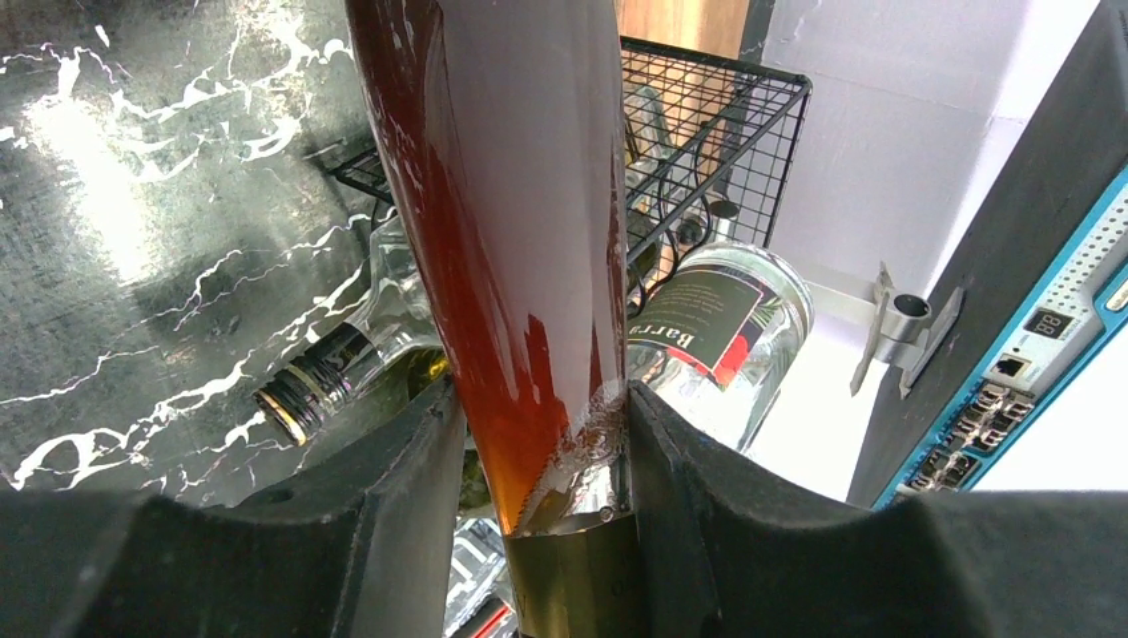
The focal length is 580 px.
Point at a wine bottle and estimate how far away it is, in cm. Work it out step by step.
Pixel: (718, 331)
Opposite edges: (650, 300), (786, 369)
Apparent span = √((786 − 650)² + (369 − 300)²) = 153 px
Actual span ≈ 8.4 cm
Depth = focal length × actual span ÷ apparent span = 580 × 8.4 ÷ 153 = 31.8 cm
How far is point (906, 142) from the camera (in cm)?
57.3
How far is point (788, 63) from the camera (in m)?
0.62
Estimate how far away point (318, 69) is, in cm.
23.9
